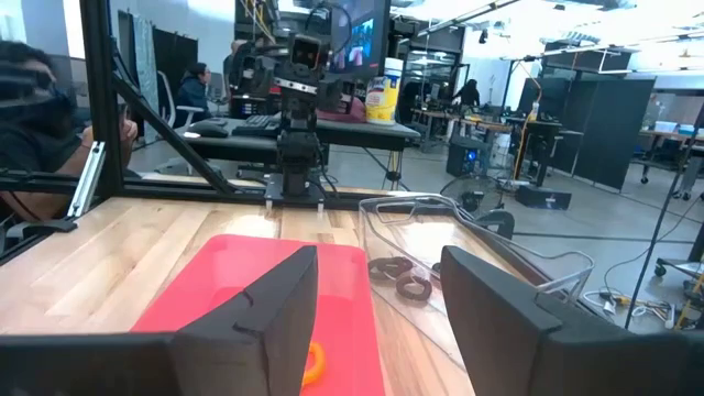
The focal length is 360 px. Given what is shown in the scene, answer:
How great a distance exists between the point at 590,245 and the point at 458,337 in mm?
3709

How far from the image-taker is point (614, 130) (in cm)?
414.0

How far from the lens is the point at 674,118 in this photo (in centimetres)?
441.0

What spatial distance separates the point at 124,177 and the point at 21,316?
0.455 metres

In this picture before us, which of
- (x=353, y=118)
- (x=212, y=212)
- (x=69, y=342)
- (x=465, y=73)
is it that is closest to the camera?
(x=69, y=342)

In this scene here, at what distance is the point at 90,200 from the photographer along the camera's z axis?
62.7cm

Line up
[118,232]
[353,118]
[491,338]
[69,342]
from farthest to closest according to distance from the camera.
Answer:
[353,118] > [118,232] > [491,338] > [69,342]

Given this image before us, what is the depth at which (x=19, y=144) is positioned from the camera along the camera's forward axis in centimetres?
108.7

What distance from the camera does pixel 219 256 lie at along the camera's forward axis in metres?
0.442

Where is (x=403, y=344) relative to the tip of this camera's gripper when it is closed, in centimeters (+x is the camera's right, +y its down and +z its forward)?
(4.8, 13.8, 27.5)

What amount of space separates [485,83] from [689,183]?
282.9cm

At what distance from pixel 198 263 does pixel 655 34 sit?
19.857 ft

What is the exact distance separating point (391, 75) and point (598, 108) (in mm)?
4287

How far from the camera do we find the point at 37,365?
34 millimetres

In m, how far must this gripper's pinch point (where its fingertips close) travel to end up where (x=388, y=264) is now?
0.435

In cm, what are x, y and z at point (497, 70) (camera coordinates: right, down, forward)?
(215.1, -187.0, 510.6)

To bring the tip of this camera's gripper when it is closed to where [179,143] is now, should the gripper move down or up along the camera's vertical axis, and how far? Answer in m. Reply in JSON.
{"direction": "up", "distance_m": 0.130}

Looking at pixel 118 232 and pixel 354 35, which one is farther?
pixel 354 35

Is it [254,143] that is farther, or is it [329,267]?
[254,143]

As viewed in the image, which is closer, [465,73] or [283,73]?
[283,73]

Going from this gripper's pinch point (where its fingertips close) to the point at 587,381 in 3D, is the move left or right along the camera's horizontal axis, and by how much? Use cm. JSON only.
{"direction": "right", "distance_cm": 2.4}

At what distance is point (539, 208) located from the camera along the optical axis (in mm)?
4029

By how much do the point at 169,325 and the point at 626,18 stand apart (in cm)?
606.3

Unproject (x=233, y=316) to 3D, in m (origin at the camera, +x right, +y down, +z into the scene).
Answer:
(-0.020, 0.021, 0.063)

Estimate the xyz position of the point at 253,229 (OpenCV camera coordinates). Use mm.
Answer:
(-168, 51, 629)

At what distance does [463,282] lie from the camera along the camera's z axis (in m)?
0.089

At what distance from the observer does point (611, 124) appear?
163.92 inches
